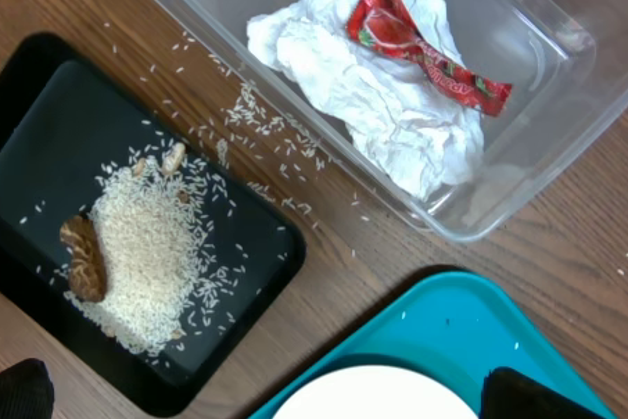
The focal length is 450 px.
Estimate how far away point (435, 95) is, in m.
0.313
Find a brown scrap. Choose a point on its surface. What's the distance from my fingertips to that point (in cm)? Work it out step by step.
Where the fingertips would meet: at (265, 386), depth ≈ 9.5 cm
Brown scrap: at (88, 275), depth ≈ 35.6 cm
Ahead = object depth - fingertip depth = 35.6 - 9.5 = 26.1 cm
Right of the fingertips ≈ -14.4 cm
Down from the fingertips ≈ 0.5 cm
Distance = √(ahead² + right² + down²) = √(26.1² + (-14.4)² + 0.5²) = 29.8 cm
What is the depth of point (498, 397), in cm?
9.0
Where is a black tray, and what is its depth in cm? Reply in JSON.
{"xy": [56, 125], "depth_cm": 37.3}
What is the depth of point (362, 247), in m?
0.361
